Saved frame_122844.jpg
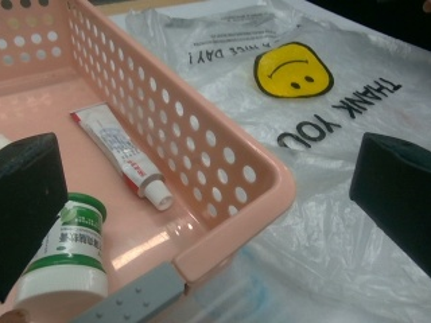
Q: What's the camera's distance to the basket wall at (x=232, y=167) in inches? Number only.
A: 6.0
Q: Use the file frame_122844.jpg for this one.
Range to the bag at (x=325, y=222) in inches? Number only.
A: 8.6
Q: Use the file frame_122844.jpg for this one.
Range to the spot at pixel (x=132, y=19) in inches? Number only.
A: 16.1
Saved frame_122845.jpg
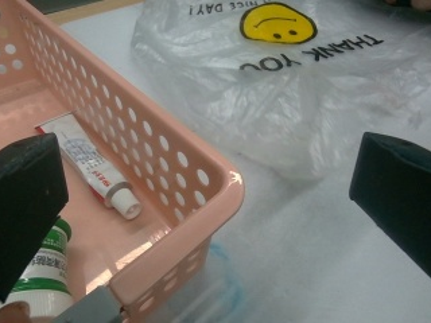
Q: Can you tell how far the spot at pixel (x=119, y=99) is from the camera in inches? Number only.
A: 6.8
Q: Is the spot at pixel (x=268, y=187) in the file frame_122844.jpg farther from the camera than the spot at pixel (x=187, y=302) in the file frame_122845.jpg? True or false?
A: false
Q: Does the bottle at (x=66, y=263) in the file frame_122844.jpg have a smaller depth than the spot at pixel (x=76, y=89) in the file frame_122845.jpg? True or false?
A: true
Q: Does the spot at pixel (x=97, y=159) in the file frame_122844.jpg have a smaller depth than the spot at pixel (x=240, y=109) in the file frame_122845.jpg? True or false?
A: true
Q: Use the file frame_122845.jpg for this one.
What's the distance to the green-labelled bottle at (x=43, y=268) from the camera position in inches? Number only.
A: 5.3
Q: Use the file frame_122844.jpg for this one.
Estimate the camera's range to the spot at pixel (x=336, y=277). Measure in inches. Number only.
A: 7.4
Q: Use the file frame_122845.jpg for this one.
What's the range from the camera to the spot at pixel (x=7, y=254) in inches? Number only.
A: 2.3
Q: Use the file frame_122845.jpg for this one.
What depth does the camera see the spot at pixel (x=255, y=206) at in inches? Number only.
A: 8.4
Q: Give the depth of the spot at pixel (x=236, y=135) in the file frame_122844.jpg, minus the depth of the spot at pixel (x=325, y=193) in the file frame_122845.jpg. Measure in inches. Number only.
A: -3.3
